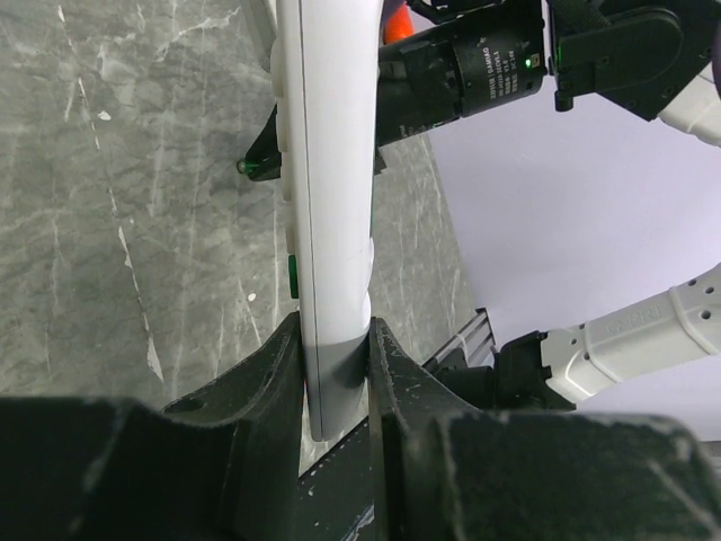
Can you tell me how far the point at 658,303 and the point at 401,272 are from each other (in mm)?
263

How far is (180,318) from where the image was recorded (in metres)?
0.261

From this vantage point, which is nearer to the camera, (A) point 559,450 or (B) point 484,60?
(A) point 559,450

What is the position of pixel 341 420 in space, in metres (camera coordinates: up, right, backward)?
(-0.045, -0.005, -0.134)

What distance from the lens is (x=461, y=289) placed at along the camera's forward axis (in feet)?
2.362

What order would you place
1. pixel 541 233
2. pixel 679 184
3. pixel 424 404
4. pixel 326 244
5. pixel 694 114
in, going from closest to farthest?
pixel 424 404, pixel 326 244, pixel 694 114, pixel 679 184, pixel 541 233

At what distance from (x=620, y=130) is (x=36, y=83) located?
28.01 inches

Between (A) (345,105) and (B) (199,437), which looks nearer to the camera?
(B) (199,437)

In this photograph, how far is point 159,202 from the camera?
0.265 meters

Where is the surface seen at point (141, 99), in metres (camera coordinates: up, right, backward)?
(0.107, -0.134, -0.270)

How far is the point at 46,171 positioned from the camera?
21.4cm

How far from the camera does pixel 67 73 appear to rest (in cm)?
23.3

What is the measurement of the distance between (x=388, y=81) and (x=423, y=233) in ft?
1.252

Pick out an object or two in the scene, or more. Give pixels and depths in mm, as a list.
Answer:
- white oblong plastic remote control [328,169]: 88 mm

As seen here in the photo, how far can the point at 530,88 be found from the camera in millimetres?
261

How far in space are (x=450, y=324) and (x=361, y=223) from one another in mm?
563

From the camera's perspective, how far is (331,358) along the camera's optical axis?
0.389ft

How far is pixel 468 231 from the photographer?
0.788 m
